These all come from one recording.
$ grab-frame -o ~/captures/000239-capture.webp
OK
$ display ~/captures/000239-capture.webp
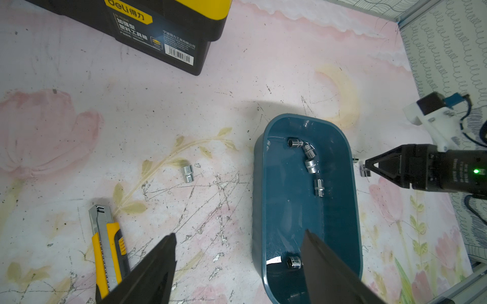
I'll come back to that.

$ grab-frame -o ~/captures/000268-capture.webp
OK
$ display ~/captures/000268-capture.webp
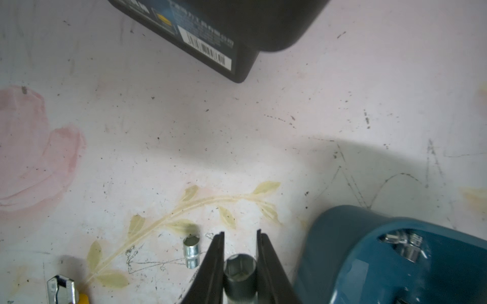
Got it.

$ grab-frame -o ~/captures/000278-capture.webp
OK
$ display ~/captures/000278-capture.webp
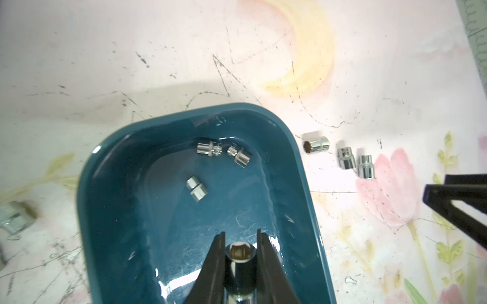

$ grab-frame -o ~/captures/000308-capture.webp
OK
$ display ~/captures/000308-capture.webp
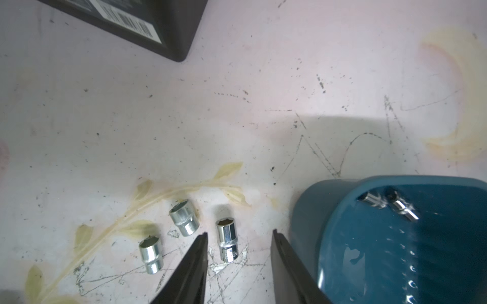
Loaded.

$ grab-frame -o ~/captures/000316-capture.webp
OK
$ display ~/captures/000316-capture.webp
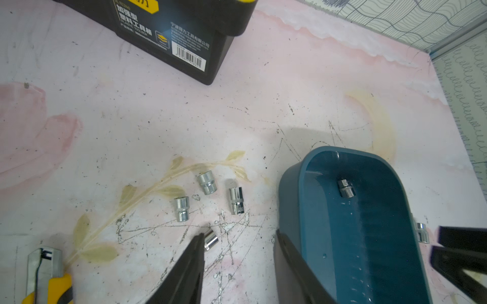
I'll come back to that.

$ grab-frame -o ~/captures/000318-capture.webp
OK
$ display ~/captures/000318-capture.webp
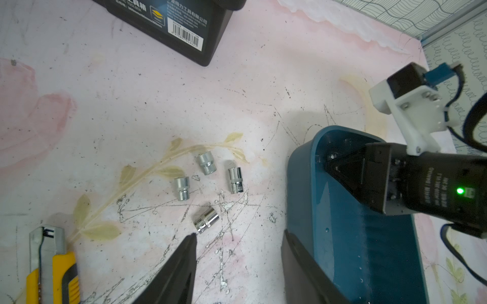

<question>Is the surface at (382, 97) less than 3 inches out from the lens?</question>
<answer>No.</answer>
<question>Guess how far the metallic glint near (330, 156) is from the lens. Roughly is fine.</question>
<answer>10 inches.</answer>
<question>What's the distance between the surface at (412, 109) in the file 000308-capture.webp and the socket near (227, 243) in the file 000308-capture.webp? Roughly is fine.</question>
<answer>10 inches.</answer>
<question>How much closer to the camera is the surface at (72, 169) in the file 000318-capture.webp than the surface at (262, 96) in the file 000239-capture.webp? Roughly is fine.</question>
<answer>7 inches.</answer>
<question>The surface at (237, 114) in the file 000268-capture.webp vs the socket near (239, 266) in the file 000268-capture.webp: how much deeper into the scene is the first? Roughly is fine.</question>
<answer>3 inches.</answer>
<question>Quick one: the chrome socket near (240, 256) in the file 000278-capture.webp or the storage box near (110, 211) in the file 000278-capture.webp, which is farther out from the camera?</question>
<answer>The storage box.</answer>
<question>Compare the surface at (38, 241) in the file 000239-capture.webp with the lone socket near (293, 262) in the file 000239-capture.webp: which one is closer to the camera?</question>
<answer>The surface at (38, 241) in the file 000239-capture.webp.</answer>
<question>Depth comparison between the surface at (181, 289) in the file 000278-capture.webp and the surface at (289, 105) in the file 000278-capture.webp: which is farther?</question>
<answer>The surface at (289, 105) in the file 000278-capture.webp.</answer>
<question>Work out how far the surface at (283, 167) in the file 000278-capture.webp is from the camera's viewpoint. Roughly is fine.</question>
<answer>7 inches.</answer>
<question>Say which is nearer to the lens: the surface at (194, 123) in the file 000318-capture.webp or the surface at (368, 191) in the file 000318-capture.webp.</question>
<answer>The surface at (368, 191) in the file 000318-capture.webp.</answer>
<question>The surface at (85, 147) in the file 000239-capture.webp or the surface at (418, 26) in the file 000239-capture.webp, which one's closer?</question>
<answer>The surface at (85, 147) in the file 000239-capture.webp.</answer>
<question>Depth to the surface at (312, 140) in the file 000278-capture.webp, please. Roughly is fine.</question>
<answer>8 inches.</answer>
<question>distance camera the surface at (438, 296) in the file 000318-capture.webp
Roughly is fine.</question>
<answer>12 inches.</answer>
